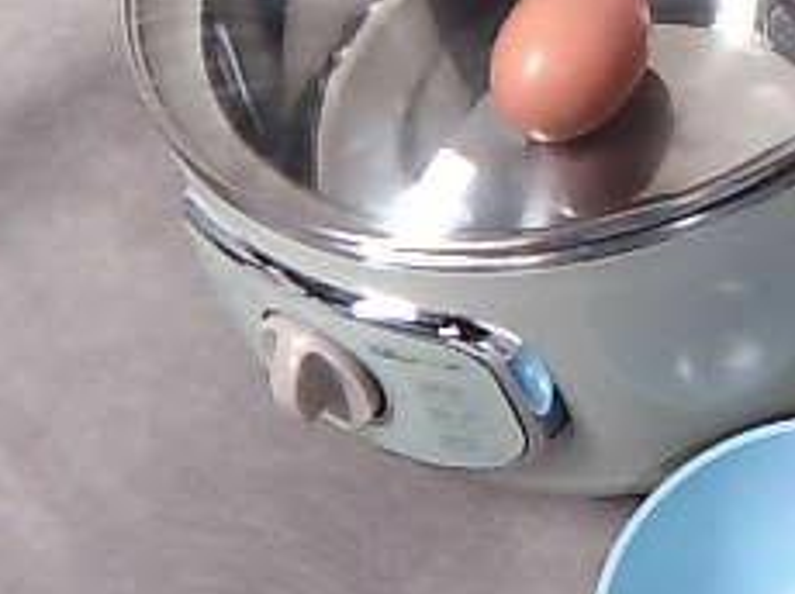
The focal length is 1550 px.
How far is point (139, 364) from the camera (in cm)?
53.2
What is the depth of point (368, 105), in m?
0.50
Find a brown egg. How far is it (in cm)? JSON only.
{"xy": [568, 63], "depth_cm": 46.8}
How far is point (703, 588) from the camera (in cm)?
40.4
